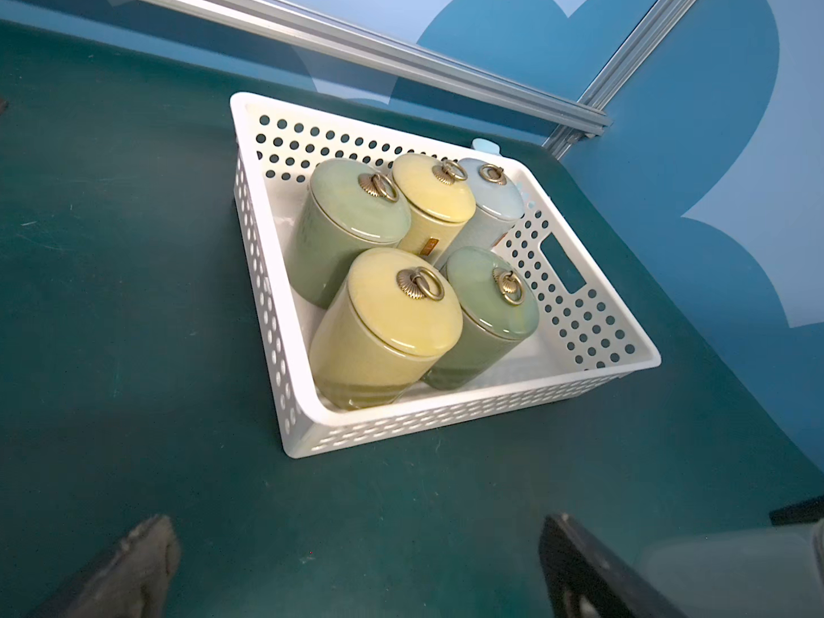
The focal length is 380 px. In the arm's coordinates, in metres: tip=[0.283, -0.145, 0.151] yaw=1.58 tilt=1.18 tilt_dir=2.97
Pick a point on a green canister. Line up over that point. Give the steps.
Green canister: at (501, 316)
Where the gripper would land: (254, 580)
Error right in the image ≈ 0.123 m
Error up in the image ≈ 0.131 m
Image right, in the arm's axes = (cos(yaw), sin(yaw)) = (cos(1.58), sin(1.58)) = (-0.009, 1.000)
Image up, in the arm's axes = (-sin(yaw), cos(yaw)) = (-1.000, -0.009)
Move = error right × image right + error up × image up = 0.123 × (-0.009, 1.000) + 0.131 × (-1.000, -0.009) = (-0.132, 0.122) m
New position = tip + move = (0.283, -0.145) + (-0.132, 0.122) = (0.151, -0.023) m
Length of the move = √((-0.132)² + 0.122²) = 0.180 m
Lined up before moving (within 0.02 m)? 0.180 ≥ 0.02, so no
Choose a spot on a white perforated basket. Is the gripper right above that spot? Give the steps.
White perforated basket: at (588, 345)
Where the gripper would land: (254, 580)
Error right in the image ≈ 0.293 m
Error up in the image ≈ 0.187 m
Image right, in the arm's axes = (cos(yaw), sin(yaw)) = (cos(1.58), sin(1.58)) = (-0.009, 1.000)
Image up, in the arm's axes = (-sin(yaw), cos(yaw)) = (-1.000, -0.009)
Move = error right × image right + error up × image up = 0.293 × (-0.009, 1.000) + 0.187 × (-1.000, -0.009) = (-0.190, 0.291) m
New position = tip + move = (0.283, -0.145) + (-0.190, 0.291) = (0.093, 0.146) m
Length of the move = √((-0.190)² + 0.291²) = 0.348 m
Lined up (within 0.02 m)? 0.348 ≥ 0.02, so no
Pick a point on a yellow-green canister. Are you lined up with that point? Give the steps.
Yellow-green canister: at (391, 324)
Where the gripper would land: (254, 580)
Error right in the image ≈ 0.041 m
Error up in the image ≈ 0.104 m
Image right, in the arm's axes = (cos(yaw), sin(yaw)) = (cos(1.58), sin(1.58)) = (-0.009, 1.000)
Image up, in the arm's axes = (-sin(yaw), cos(yaw)) = (-1.000, -0.009)
Move = error right × image right + error up × image up = 0.041 × (-0.009, 1.000) + 0.104 × (-1.000, -0.009) = (-0.104, 0.040) m
New position = tip + move = (0.283, -0.145) + (-0.104, 0.040) = (0.179, -0.105) m
Length of the move = √((-0.104)² + 0.040²) = 0.111 m
Lined up (within 0.02 m)? 0.111 ≥ 0.02, so no
